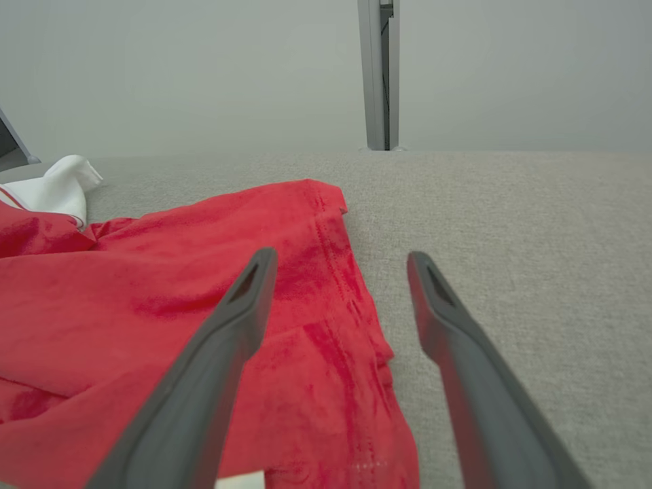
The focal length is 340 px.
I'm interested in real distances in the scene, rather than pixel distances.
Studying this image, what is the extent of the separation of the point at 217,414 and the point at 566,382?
152mm

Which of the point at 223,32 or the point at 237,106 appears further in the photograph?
the point at 237,106

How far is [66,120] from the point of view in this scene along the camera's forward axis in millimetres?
828

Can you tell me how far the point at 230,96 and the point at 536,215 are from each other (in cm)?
62.5

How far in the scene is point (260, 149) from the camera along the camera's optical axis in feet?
2.402

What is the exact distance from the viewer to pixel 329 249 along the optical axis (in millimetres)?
201

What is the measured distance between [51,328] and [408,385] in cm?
19.5

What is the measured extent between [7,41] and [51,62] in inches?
4.57

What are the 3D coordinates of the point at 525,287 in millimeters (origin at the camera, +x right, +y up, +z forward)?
(113, -25, 183)

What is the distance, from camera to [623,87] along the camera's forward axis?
47.9cm

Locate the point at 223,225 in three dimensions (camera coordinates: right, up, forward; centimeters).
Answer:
(-7.7, 1.5, 25.6)

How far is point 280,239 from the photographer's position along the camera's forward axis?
0.700 feet

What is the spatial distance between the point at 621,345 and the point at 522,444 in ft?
0.473

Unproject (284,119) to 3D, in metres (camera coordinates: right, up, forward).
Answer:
(-0.084, 0.253, 0.674)

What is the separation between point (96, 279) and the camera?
0.701ft

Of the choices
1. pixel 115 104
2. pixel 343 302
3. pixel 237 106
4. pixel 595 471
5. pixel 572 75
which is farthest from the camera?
pixel 115 104

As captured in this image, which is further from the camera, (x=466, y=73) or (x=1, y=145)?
(x=1, y=145)

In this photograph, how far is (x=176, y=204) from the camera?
0.315 meters

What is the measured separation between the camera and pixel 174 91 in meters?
0.700

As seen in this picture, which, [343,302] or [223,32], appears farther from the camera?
[223,32]

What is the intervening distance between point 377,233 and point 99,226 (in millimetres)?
222

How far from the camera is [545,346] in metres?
0.155

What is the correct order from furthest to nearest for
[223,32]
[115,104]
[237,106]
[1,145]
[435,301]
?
[1,145] > [115,104] > [237,106] > [223,32] > [435,301]
